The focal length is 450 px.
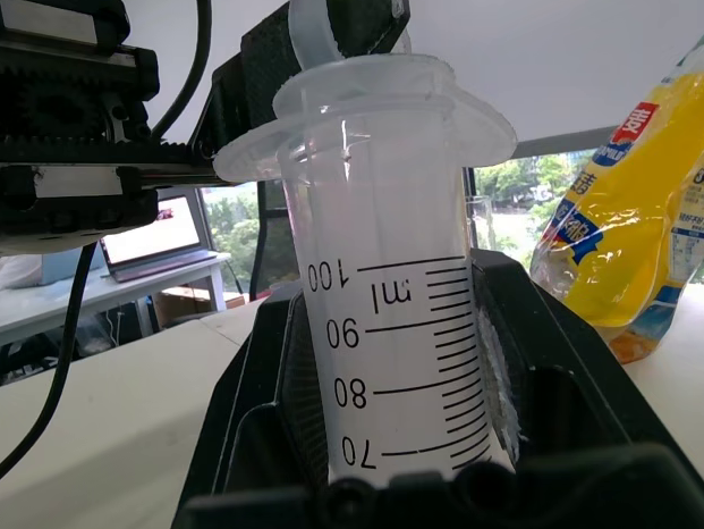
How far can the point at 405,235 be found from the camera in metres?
0.076

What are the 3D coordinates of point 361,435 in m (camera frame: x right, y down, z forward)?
(0.002, 0.030, 0.079)

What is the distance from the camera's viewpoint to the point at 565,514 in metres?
0.050

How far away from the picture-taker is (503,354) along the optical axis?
0.071m

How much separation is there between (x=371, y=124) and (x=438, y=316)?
0.034m

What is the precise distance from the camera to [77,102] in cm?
10.5

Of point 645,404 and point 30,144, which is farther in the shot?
point 30,144

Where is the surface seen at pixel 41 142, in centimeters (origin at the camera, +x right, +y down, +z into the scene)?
(-7.0, -2.7, 9.9)

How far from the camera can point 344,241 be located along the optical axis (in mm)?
77

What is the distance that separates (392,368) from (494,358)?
0.057 feet

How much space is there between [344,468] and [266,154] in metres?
0.061

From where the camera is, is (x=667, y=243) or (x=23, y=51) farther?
(x=667, y=243)

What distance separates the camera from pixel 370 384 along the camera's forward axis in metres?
0.077

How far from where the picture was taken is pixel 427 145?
77 millimetres

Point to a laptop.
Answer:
(160, 243)

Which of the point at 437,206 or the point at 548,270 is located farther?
the point at 548,270

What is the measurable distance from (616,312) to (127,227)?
10.18 inches

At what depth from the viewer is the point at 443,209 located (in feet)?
0.259
